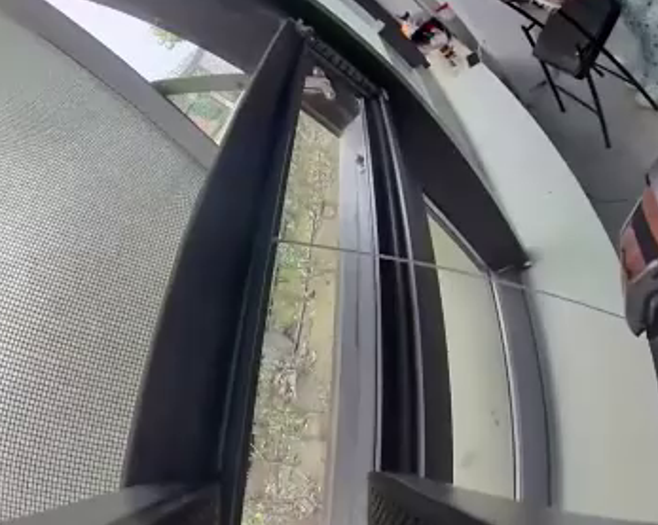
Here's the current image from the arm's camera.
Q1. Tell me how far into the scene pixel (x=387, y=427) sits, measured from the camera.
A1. Around 17.5 centimeters.

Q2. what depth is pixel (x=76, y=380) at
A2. Roughly 24.0 centimeters from the viewpoint.

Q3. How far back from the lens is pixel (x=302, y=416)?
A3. Pixel (x=302, y=416) sits about 141.8 centimeters away.

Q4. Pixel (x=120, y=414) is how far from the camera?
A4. Maybe 26.7 centimeters.

